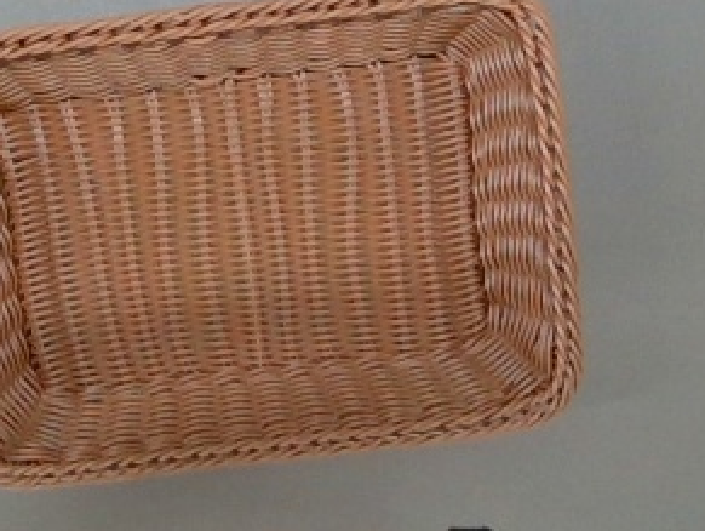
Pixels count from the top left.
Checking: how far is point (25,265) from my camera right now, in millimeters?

Roughly 529 millimeters

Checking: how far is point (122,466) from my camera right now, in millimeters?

Roughly 506 millimeters

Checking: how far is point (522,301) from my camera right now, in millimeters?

Roughly 539 millimeters

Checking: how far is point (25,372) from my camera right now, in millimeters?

Roughly 538 millimeters

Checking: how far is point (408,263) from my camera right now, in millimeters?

Roughly 562 millimeters

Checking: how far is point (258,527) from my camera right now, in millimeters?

Roughly 590 millimeters

